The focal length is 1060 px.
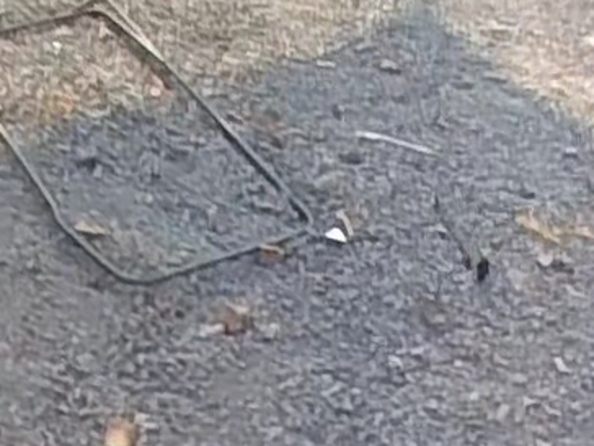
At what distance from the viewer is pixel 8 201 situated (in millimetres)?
1313

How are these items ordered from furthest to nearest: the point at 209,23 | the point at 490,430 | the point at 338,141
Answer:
the point at 209,23 → the point at 338,141 → the point at 490,430

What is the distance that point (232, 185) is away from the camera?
54.39 inches

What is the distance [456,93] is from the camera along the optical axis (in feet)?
5.243

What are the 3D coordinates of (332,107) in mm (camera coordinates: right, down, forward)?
(51, -169, 1544)

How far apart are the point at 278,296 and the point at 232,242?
108 millimetres

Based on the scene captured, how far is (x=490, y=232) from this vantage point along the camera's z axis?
134.8cm

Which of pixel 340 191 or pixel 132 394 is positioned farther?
pixel 340 191

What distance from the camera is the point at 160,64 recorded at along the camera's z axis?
154.0 cm

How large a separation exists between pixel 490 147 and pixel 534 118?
12.3 centimetres

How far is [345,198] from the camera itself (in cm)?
136.9

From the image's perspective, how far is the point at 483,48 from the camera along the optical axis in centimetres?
174.8

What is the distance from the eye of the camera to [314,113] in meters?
1.526

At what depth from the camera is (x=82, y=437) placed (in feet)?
3.458

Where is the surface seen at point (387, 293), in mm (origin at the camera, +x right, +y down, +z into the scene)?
(106, 82, 1236)

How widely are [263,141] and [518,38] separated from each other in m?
0.600

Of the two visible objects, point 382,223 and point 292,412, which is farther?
point 382,223

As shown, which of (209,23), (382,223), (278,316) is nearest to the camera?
(278,316)

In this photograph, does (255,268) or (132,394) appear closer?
(132,394)

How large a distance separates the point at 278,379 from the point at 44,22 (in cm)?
77.8

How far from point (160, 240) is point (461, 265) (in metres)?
0.362

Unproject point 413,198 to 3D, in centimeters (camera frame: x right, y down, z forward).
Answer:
(15.2, -3.2, 137.9)

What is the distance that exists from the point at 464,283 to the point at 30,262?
503 mm
